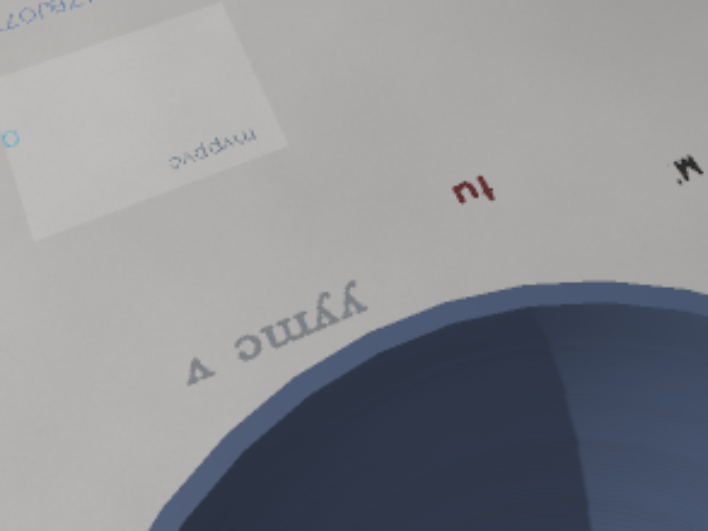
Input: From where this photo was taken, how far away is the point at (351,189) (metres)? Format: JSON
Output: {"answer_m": 0.187}
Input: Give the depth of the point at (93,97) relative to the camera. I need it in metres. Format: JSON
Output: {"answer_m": 0.200}
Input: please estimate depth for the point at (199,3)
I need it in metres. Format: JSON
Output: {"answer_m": 0.209}
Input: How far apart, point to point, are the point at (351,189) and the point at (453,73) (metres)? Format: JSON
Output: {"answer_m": 0.033}
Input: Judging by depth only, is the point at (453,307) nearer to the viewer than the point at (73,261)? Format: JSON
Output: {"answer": true}
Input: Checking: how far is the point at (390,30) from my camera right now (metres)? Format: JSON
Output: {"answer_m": 0.203}
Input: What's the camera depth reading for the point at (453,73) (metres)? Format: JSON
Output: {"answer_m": 0.197}
